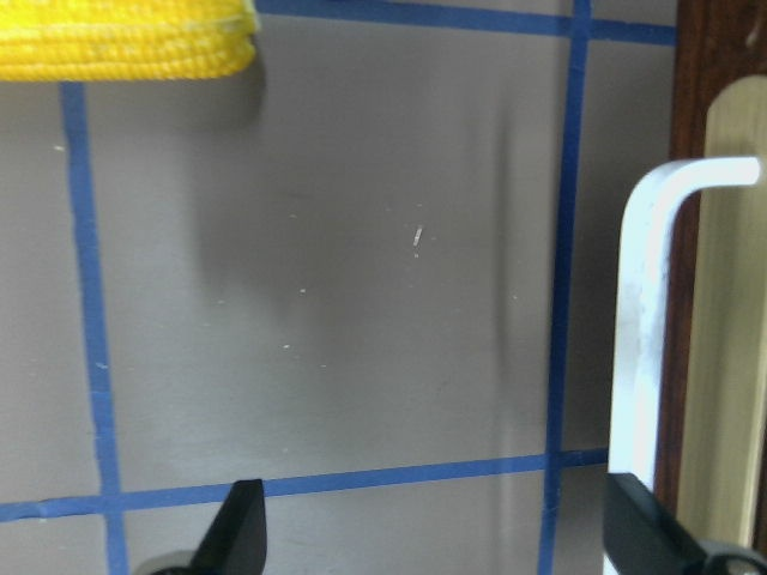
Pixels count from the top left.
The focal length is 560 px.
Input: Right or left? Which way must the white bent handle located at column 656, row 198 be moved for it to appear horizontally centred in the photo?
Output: Left
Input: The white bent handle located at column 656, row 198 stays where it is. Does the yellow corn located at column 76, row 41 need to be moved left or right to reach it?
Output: Right
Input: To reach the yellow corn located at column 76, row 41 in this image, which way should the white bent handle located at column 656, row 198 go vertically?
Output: Up
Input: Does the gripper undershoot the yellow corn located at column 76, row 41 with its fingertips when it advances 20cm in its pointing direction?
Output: Nope
